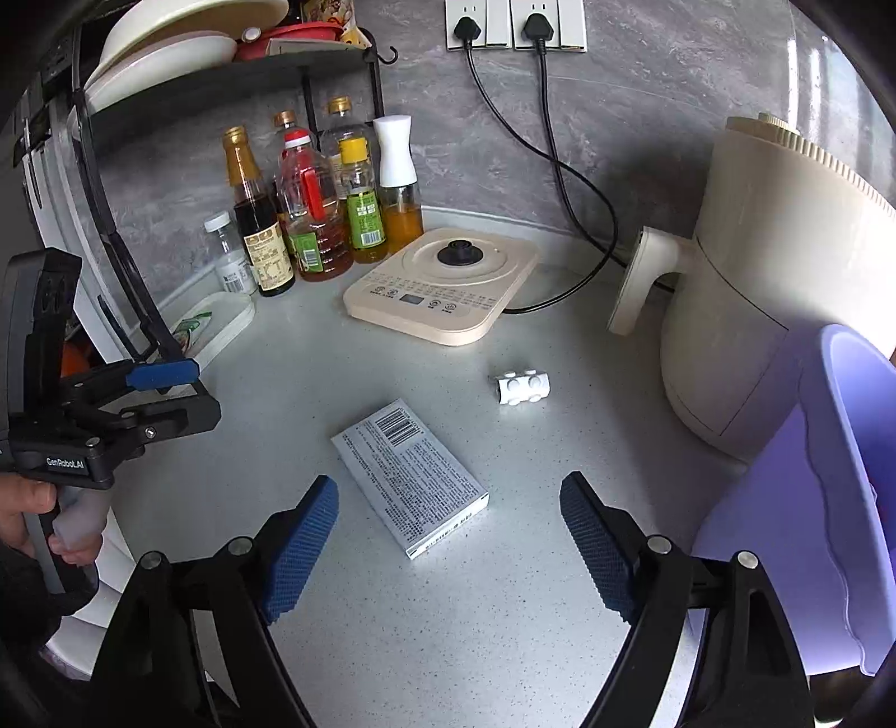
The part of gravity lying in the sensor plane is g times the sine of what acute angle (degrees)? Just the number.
46
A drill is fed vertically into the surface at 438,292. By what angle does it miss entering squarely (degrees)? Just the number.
2
